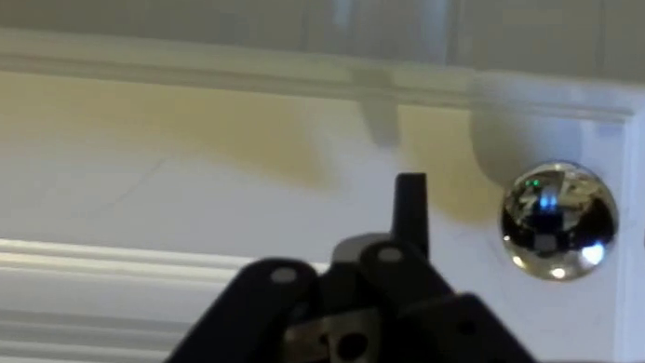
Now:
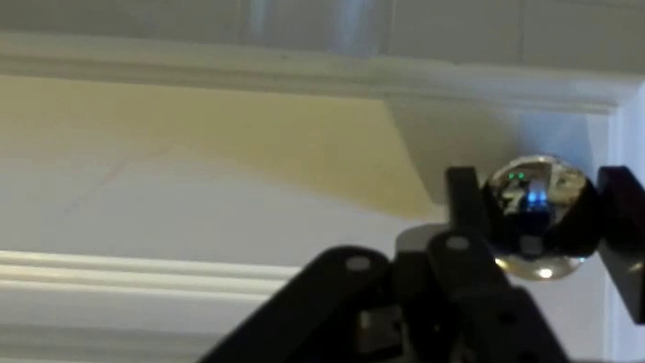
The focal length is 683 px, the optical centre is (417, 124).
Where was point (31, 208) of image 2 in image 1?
[43, 202]
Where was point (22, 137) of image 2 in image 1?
[35, 125]
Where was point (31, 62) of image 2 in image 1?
[44, 45]
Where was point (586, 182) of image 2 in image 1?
moved
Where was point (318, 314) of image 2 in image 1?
on the gripper
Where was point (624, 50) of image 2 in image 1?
out of view
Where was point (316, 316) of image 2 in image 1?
on the gripper
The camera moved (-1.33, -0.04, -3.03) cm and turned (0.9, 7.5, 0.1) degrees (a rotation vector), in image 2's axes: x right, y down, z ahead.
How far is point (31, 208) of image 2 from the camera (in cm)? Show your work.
In image 1: (43, 202)
Lens distortion: small
With the camera's turn undone = (43, 202) rotated by (-0.9, -7.5, -0.1) degrees = (-84, 221)
Disparity in x = -84 - 31 = -115 px
Pixels from centre = -84 - 417 = -501 px
Depth = (focal length * move right - pixels from centre * move ahead) / disparity = (683 * (-1.33) - (-501) * (-3.03)) / (-115) = (-908.39 - 1518.03) / (-115) = -2426.42 / (-115) = 21.1 cm
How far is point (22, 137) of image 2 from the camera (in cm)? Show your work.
In image 1: (35, 125)
Lens distortion: small
With the camera's turn undone = (35, 125) rotated by (-0.9, -7.5, -0.1) degrees = (-92, 137)
Disparity in x = -92 - 22 = -114 px
Pixels from centre = -92 - 417 = -509 px
Depth = (focal length * move right - pixels from centre * move ahead) / disparity = (683 * (-1.33) - (-509) * (-3.03)) / (-114) = (-908.39 - 1542.27) / (-114) = -2450.66 / (-114) = 21.5 cm
